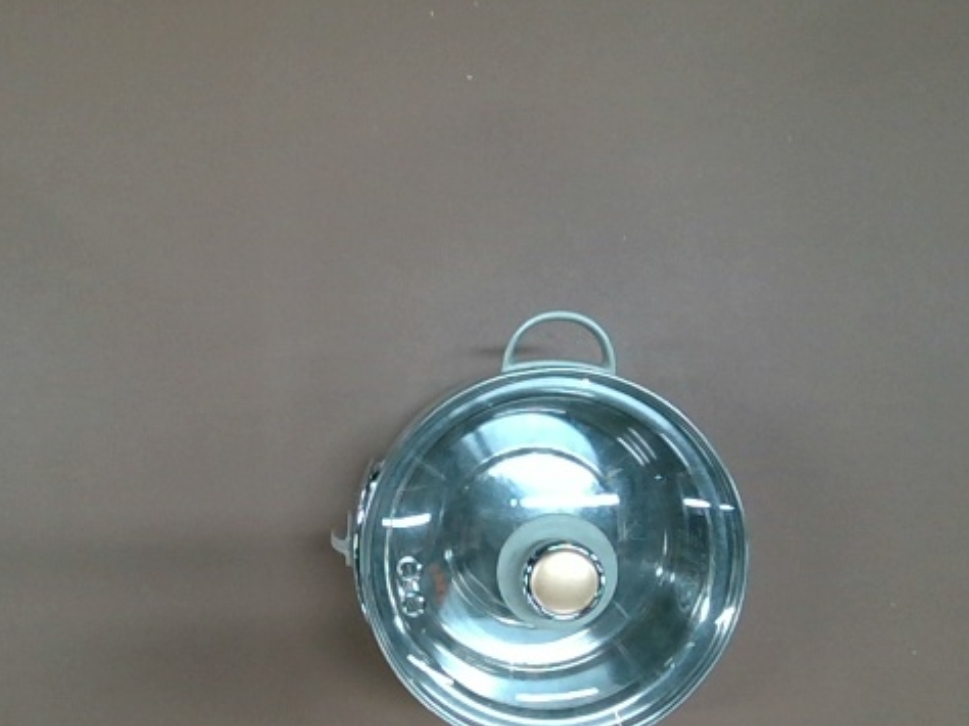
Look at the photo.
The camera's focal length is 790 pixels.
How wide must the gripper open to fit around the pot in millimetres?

242 mm

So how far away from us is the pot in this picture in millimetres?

459 mm

